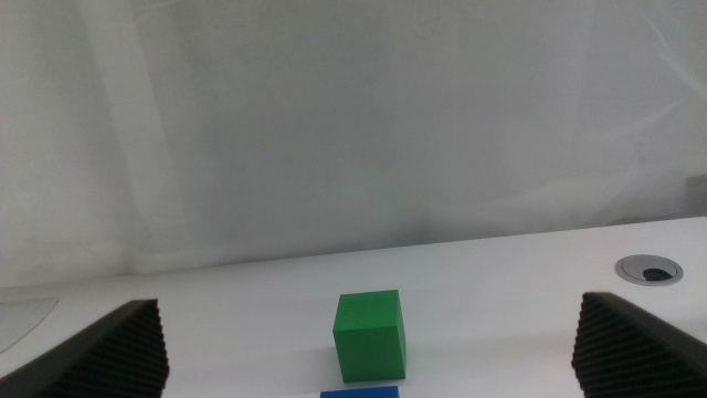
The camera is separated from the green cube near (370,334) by 14.7 in.
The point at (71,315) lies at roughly 23.1 in from the camera.
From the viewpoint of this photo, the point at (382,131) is 22.2 in away.
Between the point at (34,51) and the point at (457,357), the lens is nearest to the point at (457,357).
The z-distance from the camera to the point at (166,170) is 23.1 in.
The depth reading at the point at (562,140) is 22.5 in.
